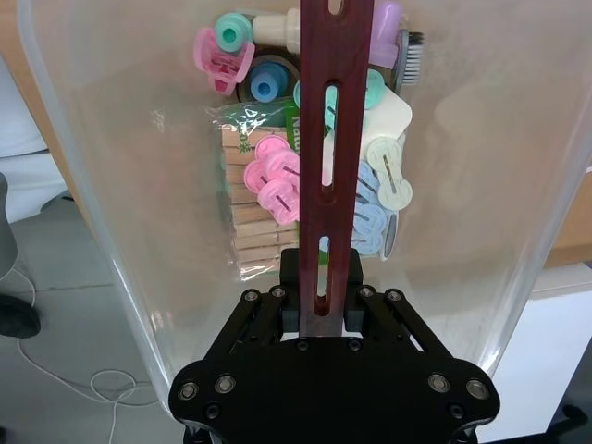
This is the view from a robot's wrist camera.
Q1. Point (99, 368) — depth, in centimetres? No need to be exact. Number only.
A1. 115

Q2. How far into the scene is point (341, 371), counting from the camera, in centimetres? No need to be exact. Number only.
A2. 11

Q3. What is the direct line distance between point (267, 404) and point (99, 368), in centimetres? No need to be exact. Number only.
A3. 128

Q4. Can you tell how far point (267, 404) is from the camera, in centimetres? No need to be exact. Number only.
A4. 10

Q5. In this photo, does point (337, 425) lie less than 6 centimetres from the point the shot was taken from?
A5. No.

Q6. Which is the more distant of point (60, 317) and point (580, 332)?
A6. point (60, 317)

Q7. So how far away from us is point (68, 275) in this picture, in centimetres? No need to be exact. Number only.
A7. 94

